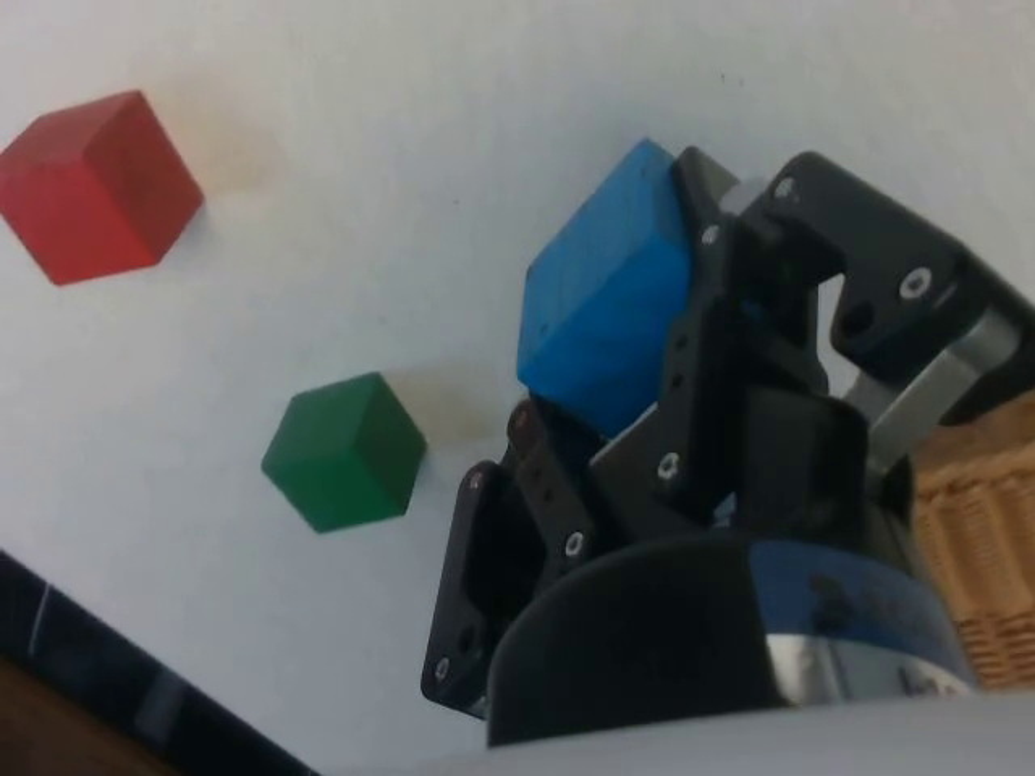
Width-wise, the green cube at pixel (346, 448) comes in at 7 cm.
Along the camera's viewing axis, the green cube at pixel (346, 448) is 42 cm out.
